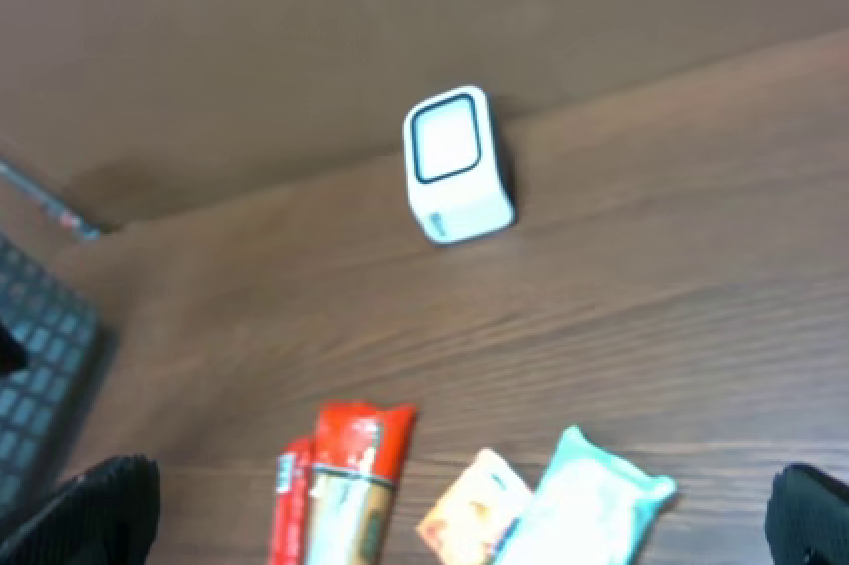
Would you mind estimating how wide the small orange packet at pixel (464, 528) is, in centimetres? 5.1 centimetres
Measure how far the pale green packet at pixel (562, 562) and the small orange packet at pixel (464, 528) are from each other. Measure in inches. 2.8 inches
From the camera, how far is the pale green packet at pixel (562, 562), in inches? 15.5 inches
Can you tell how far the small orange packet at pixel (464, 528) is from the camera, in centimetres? 43.1 centimetres
